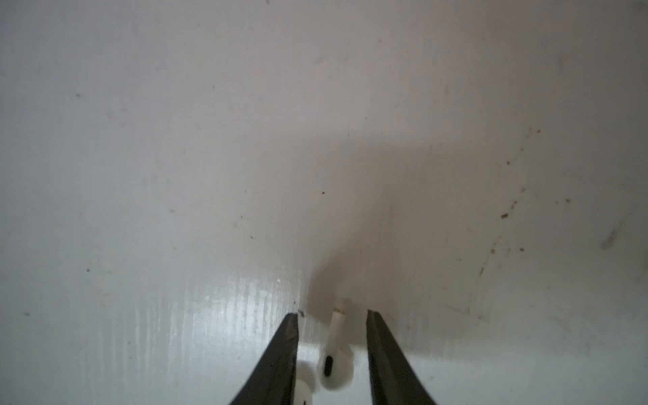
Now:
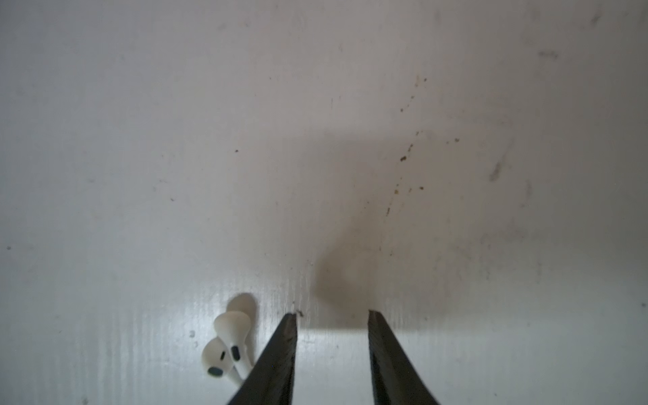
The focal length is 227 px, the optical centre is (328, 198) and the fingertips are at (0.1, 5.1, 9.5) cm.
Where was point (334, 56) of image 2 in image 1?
[438, 98]
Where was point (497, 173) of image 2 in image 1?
[611, 242]
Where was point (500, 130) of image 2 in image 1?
[618, 194]
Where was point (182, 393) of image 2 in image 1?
out of view
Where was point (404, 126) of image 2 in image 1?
[510, 181]
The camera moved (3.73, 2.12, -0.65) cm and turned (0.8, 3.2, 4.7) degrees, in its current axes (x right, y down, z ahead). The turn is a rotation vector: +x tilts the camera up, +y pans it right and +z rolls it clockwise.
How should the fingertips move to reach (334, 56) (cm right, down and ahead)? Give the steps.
Match in image 1: (438, 98)
Lens distortion: small
Corrected for the turn = (438, 98) rotated by (-0.8, -3.2, -4.7) degrees = (414, 96)
Parallax in x = 414 − 334 = 80 px
Pixels from centre = 414 − 328 = 86 px
Depth = (focal length × move right − pixels from centre × move ahead) / parallax = (227 × 3.73 − 86 × (-0.65)) / 80 = (846.71 − (-55.9)) / 80 = 902.61 / 80 = 11.3 cm
Right of the camera ≈ 0.3 cm
Down from the camera ≈ -6.6 cm
Offset = (right, down, depth) − fingertips = (0.3, -6.6, 11.3) − (0.1, 5.1, 9.5) = (0.2, -11.7, 1.8) cm
Between the fingers? no
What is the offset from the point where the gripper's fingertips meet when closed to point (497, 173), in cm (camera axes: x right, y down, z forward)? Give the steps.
Match in image 1: (611, 242)
Lens distortion: small
Corrected for the turn = (611, 242) rotated by (-0.8, -3.2, -4.7) degrees = (584, 221)
Parallax in x = 584 − 497 = 87 px
Pixels from centre = 584 − 328 = 256 px
Depth = (focal length × move right − pixels from centre × move ahead) / parallax = (227 × 3.73 − 256 × (-0.65)) / 87 = (846.71 − (-166.4)) / 87 = 1013.11 / 87 = 11.6 cm
Right of the camera = (x − centre x) × depth / focal length = (497 − 328) × 11.6 / 227 = 8.6 cm
Down from the camera = (y − centre y) × depth / focal length = (173 − 198) × 11.6 / 227 = -1.3 cm
Offset = (right, down, depth) − fingertips = (8.6, -1.3, 11.6) − (0.1, 5.1, 9.5) = (8.5, -6.4, 2.1) cm
Between the fingers? no
